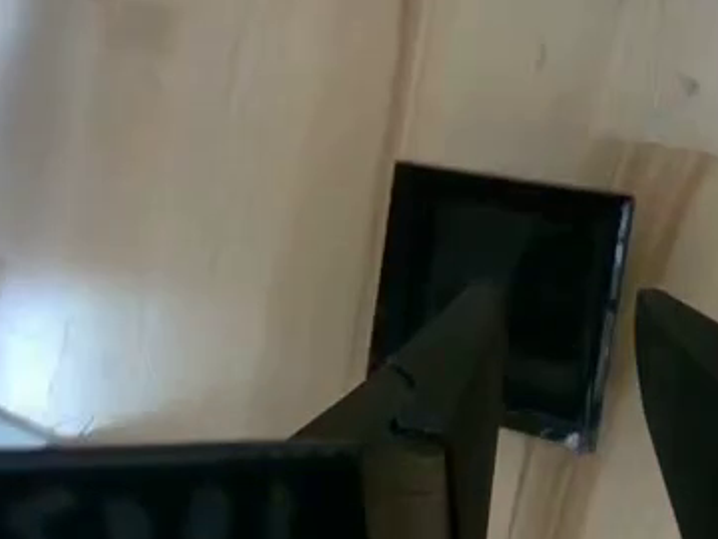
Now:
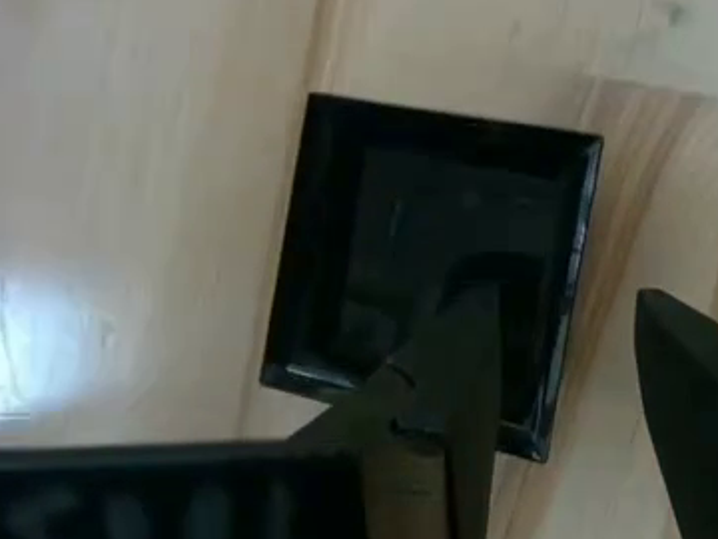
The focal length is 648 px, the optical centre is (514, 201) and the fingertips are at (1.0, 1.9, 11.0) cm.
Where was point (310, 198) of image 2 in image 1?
[397, 248]
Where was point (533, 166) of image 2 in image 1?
[576, 220]
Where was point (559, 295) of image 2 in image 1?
[602, 320]
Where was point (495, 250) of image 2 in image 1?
[548, 288]
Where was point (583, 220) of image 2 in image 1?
[618, 264]
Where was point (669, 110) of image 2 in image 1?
[687, 167]
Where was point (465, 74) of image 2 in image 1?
[519, 141]
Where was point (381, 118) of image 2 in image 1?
[453, 181]
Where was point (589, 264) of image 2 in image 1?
[625, 295]
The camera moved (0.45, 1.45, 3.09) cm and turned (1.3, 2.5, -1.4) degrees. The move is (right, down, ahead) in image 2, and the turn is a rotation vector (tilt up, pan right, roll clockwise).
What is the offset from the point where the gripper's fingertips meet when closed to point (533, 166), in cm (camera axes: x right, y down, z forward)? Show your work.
Same point in image 1: (576, 220)
Lens distortion: small
Without the rotation = (576, 220) rotated by (-1.3, -2.5, 1.4) degrees = (547, 236)
Shift in y = 236 - 166 = 70 px
Pixels from centre = 236 - 201 = 35 px
Depth = (focal length * move down - pixels from centre * move ahead) / shift = (648 * 1.45 - 35 * 3.09) / 70 = (939.6 - 108.15) / 70 = 831.45 / 70 = 11.9 cm
Right of the camera = (x - centre x) * depth / focal length = (533 - 514) * 11.9 / 648 = 0.3 cm
Down from the camera = (y - centre y) * depth / focal length = (166 - 201) * 11.9 / 648 = -0.6 cm
From the fingertips = (right, down, depth) - fingertips = (0.3, -0.6, 11.9) - (1.0, 1.9, 11.0) = (-0.7, -2.5, 0.9) cm
Would closing now pinch that exact spot? no
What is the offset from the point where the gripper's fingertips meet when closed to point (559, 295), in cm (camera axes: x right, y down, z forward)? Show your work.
Same point in image 1: (602, 320)
Lens distortion: small
Without the rotation = (602, 320) rotated by (-1.3, -2.5, 1.4) degrees = (571, 336)
Shift in y = 336 - 295 = 41 px
Pixels from centre = 336 - 201 = 135 px
Depth = (focal length * move down - pixels from centre * move ahead) / shift = (648 * 1.45 - 135 * 3.09) / 41 = (939.6 - 417.15) / 41 = 522.45 / 41 = 12.7 cm
Right of the camera = (x - centre x) * depth / focal length = (559 - 514) * 12.7 / 648 = 0.9 cm
Down from the camera = (y - centre y) * depth / focal length = (295 - 201) * 12.7 / 648 = 1.8 cm
From the fingertips = (right, down, depth) - fingertips = (0.9, 1.8, 12.7) - (1.0, 1.9, 11.0) = (-0.1, -0.1, 1.7) cm
Would closing now pinch that exact spot? no
